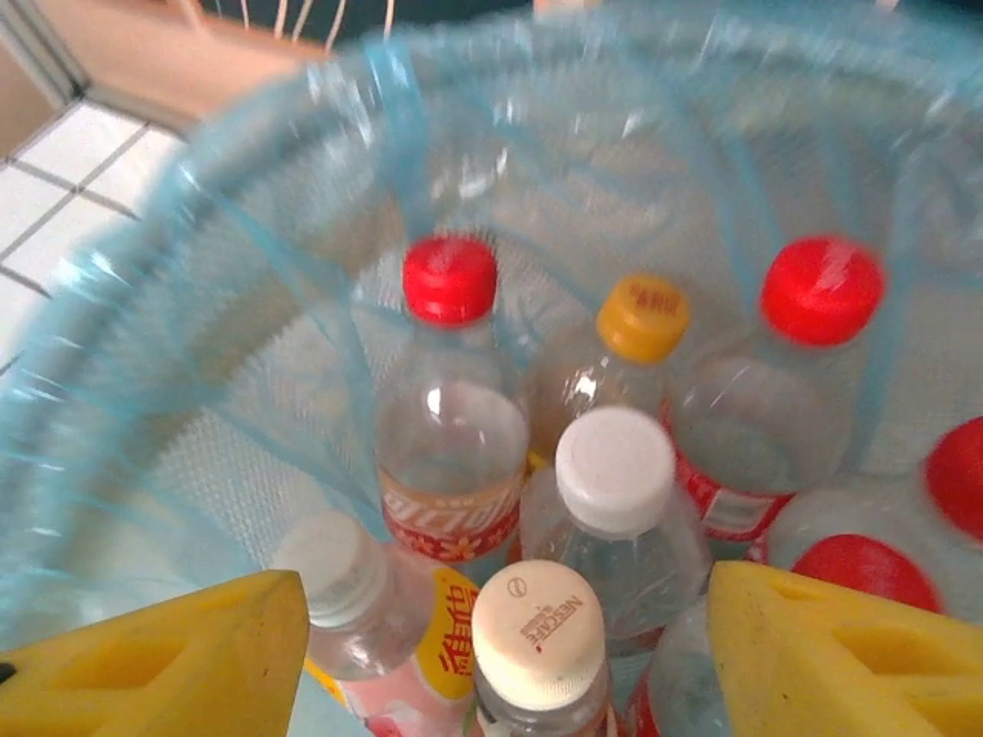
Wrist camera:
If the image were rotated 180 degrees, which side would the bin at x=292, y=307 be on, left or right?
=> Right
A crop window starts centred on the image; to bring it closer to the bin at x=292, y=307, should it slide right or left?
=> Left
Sliding the camera sideways to get the orange cap at x=642, y=315 out of the shot quickest, which way should it move, right or left?
=> Left
